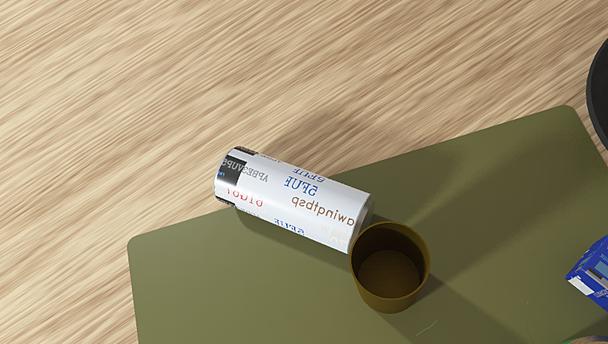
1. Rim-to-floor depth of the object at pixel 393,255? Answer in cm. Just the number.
7.9
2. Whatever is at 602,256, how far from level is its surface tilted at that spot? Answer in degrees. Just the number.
0
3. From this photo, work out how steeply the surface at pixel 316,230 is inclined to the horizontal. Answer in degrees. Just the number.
56
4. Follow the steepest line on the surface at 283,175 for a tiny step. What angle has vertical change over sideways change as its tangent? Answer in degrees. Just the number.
21
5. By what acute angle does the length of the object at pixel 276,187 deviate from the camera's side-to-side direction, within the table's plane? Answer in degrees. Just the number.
25
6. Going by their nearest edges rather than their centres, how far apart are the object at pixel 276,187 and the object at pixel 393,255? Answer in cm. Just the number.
0.6
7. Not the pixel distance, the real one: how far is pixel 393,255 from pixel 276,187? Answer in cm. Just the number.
11.4
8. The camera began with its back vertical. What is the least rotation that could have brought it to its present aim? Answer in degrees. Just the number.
66
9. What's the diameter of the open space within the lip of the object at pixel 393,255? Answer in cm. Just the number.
5.2
